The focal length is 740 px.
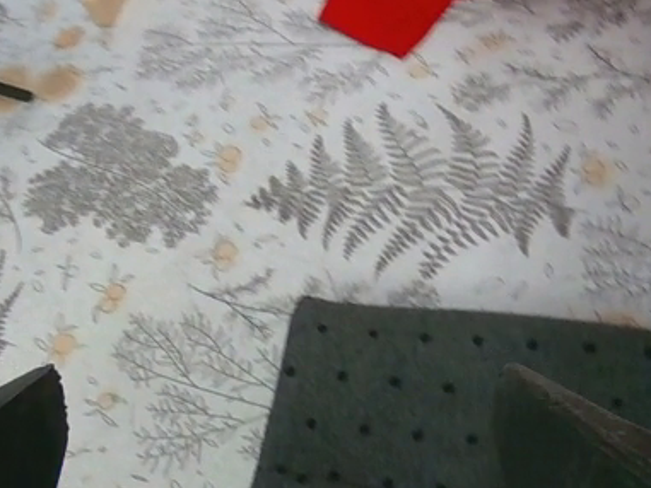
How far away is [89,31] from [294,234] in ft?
0.727

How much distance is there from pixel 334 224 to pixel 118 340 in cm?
12.0

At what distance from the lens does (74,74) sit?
1.509 ft

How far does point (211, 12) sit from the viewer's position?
1.509 feet

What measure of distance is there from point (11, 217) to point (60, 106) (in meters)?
0.079

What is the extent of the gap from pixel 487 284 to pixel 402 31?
159 millimetres

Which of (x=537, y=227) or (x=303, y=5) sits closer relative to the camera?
(x=537, y=227)

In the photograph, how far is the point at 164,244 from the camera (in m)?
0.379

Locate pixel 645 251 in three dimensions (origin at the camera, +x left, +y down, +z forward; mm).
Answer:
(-135, 4, 323)

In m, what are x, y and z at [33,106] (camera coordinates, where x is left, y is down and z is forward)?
(0.182, -0.085, 0.454)

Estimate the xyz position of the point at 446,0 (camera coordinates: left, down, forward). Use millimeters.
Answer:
(-65, -132, 416)

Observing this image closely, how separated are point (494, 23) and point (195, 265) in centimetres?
20.3

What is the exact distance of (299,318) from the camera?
31.3cm

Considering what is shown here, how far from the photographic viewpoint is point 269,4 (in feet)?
1.482

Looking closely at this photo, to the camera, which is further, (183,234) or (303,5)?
(303,5)

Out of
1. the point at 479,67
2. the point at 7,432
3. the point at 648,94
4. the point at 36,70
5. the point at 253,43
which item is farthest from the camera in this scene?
the point at 36,70

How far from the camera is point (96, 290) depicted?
0.374m

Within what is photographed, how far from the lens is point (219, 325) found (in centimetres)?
34.9

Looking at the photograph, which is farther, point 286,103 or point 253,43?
point 253,43

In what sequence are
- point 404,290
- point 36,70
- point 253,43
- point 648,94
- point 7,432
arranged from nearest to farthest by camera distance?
point 7,432 < point 404,290 < point 648,94 < point 253,43 < point 36,70

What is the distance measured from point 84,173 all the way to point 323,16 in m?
0.162

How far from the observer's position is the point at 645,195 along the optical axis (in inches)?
13.23

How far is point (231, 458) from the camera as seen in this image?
314 mm
